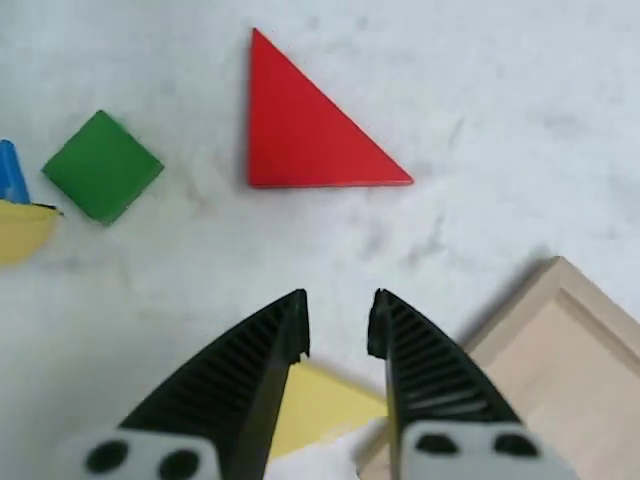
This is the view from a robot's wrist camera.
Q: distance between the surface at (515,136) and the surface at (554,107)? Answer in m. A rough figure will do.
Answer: 0.02 meters.
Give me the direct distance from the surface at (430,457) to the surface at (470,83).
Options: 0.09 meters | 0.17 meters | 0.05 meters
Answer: 0.17 meters
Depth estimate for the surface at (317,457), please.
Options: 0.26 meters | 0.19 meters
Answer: 0.19 meters
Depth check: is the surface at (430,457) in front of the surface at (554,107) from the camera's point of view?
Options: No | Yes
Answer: Yes
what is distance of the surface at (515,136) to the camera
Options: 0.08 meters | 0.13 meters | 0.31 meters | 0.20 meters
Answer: 0.20 meters
